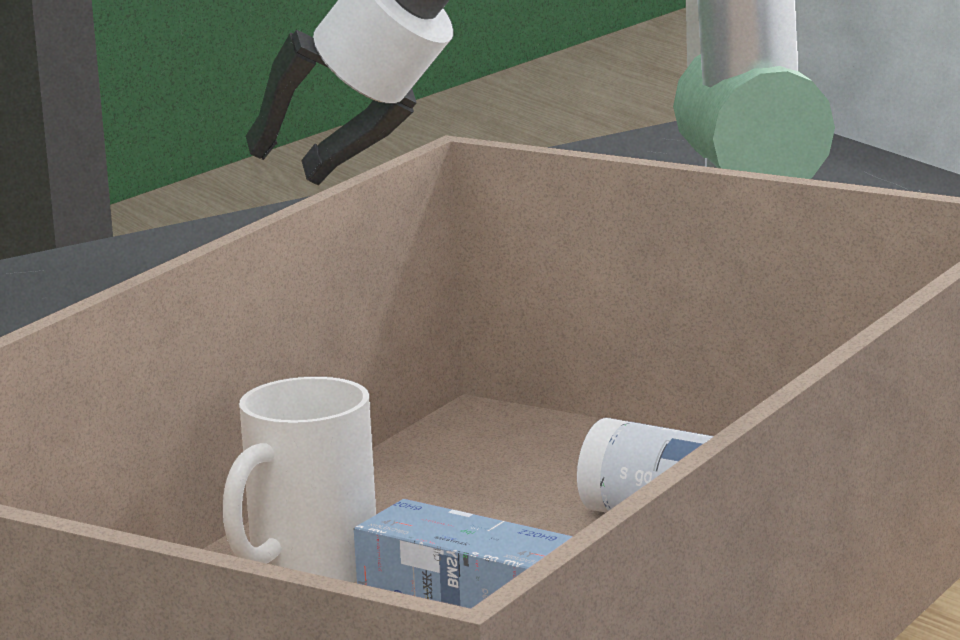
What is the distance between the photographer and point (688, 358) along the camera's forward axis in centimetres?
170.4

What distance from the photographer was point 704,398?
5.600 ft

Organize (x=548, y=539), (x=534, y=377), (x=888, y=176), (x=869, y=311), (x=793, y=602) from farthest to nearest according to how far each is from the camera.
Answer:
(x=888, y=176)
(x=534, y=377)
(x=869, y=311)
(x=548, y=539)
(x=793, y=602)

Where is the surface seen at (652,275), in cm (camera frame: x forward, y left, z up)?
(170.0, -10.4, 2.7)

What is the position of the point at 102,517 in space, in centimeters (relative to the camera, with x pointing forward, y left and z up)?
(150.5, 20.1, -10.5)

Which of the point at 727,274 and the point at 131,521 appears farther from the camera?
the point at 727,274

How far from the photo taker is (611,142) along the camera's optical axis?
2.375 meters

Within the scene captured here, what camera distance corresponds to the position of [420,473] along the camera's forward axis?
5.507 feet

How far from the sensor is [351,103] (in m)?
5.957

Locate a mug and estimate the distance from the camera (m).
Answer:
(302,475), 1.504 m

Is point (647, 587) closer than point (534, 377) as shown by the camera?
Yes

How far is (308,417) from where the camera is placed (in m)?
1.565

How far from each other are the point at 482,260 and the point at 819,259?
0.234 m

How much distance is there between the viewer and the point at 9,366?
4.672 feet

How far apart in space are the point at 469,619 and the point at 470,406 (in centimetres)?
69.8

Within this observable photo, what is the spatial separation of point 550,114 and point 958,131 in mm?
3743

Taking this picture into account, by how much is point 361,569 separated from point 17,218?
121.97 inches

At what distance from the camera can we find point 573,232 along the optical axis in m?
1.722
